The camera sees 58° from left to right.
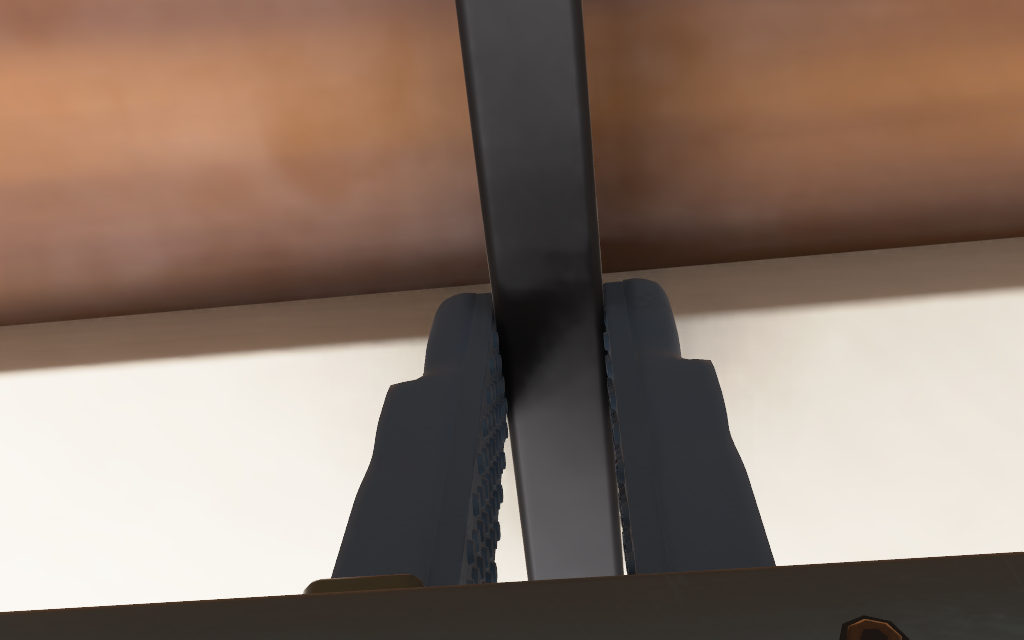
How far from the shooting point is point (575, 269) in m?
0.15

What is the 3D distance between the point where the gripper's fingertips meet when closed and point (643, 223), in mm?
45

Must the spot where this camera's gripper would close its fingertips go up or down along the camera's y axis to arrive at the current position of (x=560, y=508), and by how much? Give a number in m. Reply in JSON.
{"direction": "down", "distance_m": 0.031}

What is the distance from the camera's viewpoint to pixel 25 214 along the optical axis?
0.658 feet

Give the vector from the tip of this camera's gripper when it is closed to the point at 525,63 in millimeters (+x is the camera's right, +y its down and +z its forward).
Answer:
(-6, -40, -31)

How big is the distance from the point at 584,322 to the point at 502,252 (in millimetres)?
18

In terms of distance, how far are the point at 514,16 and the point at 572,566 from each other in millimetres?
97

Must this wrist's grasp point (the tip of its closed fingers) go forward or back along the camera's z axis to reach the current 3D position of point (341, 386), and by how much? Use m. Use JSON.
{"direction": "forward", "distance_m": 0.025}

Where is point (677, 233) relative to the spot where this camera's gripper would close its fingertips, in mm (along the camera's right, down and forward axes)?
(28, -21, 33)

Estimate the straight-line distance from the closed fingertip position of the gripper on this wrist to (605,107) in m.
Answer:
0.05

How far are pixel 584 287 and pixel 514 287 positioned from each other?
0.44 inches

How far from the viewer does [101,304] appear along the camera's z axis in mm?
210

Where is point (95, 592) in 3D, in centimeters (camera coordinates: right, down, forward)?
(-9.8, 6.4, 21.7)

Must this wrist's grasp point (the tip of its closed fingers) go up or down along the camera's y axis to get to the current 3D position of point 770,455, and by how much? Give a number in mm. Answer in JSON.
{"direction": "down", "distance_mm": 25}

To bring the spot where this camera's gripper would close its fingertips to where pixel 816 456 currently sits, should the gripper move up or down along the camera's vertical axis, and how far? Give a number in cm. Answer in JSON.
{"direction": "down", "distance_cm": 2.5}

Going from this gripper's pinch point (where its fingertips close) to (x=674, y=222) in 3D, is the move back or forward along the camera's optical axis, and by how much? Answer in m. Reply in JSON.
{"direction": "forward", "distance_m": 0.032}

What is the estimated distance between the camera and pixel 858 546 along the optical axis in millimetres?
202

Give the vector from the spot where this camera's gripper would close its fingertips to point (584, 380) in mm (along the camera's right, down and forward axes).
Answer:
(5, 7, -10)

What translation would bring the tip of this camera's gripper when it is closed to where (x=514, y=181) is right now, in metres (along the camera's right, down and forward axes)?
(-0.007, -0.024, -0.023)

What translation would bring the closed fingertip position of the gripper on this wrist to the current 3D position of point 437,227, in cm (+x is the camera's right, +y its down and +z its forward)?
(-2.3, -2.3, 3.5)
